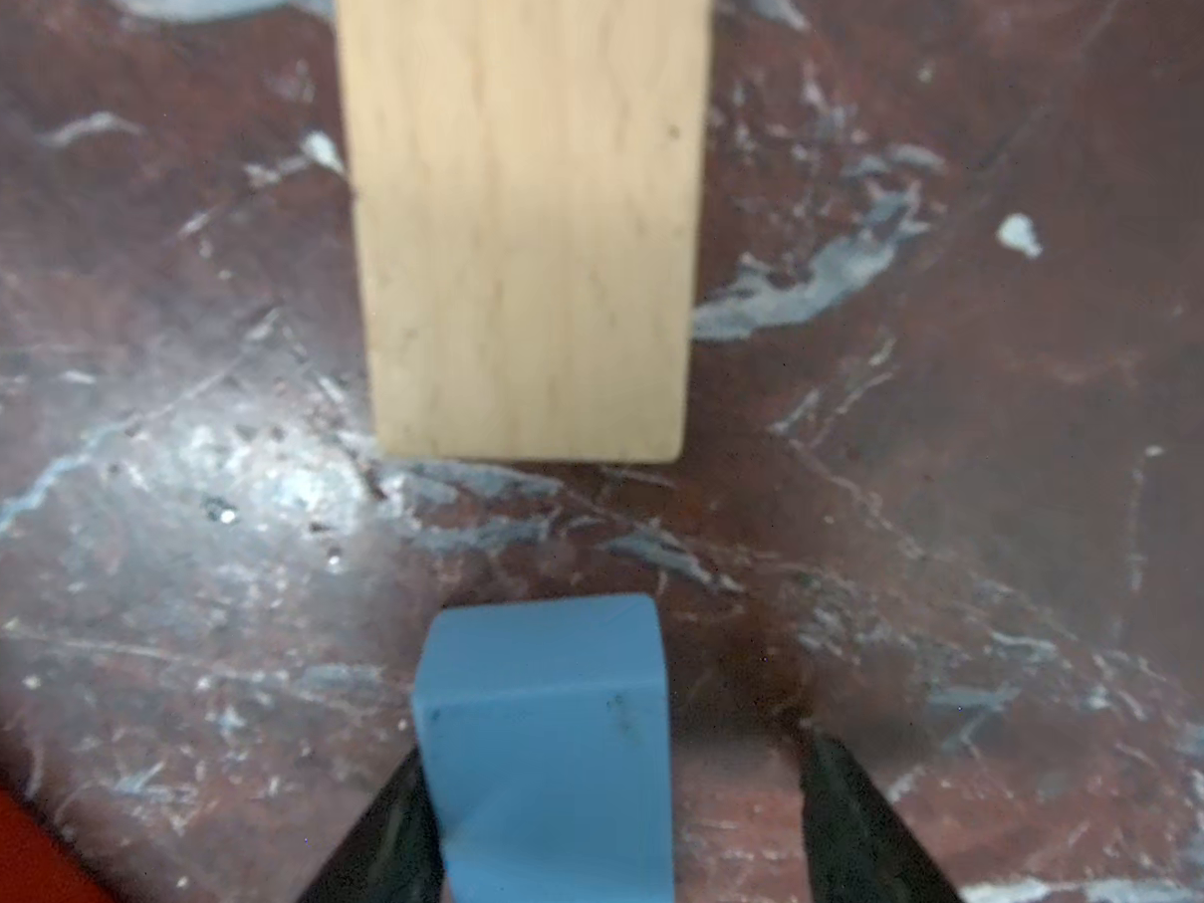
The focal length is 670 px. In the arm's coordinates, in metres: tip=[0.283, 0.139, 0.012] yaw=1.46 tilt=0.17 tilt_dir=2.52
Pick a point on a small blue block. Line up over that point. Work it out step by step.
Small blue block: at (544, 796)
Spot straight below the gripper: (627, 771)
Offset right in the image ~ -0.011 m
Offset up in the image ~ 0.010 m (measured parallel to the ground, though from here the point appears below the landing spot)
Image right, in the arm's axes = (cos(yaw), sin(yaw)) = (cos(1.46), sin(1.46)) = (0.111, 0.994)
Image up, in the arm's axes = (-sin(yaw), cos(yaw)) = (-0.994, 0.111)
Move = offset right * image right + offset up * image up = -0.011 * (0.111, 0.994) + 0.010 * (-0.994, 0.111) = (-0.011, -0.010) m
New position = tip + move = (0.283, 0.139) + (-0.011, -0.010) = (0.272, 0.129) m
Distance to move = sqrt((-0.011)**2 + (-0.010)**2) = 0.015 m
Lined up before moving (within 0.02 m)? 0.015 < 0.02, so yes
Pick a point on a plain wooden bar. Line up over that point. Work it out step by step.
Plain wooden bar: at (519, 110)
Spot straight below the gripper: (627, 771)
Offset right in the image ~ -0.011 m
Offset up in the image ~ 0.081 m
Image right, in the arm's axes = (cos(yaw), sin(yaw)) = (cos(1.46), sin(1.46)) = (0.111, 0.994)
Image up, in the arm's axes = (-sin(yaw), cos(yaw)) = (-0.994, 0.111)
Move = offset right * image right + offset up * image up = -0.011 * (0.111, 0.994) + 0.081 * (-0.994, 0.111) = (-0.082, -0.002) m
New position = tip + move = (0.283, 0.139) + (-0.082, -0.002) = (0.201, 0.137) m
Distance to move = sqrt((-0.082)**2 + (-0.002)**2) = 0.082 m
Lined up before moving (within 0.02 m)? 0.082 >= 0.02, so no
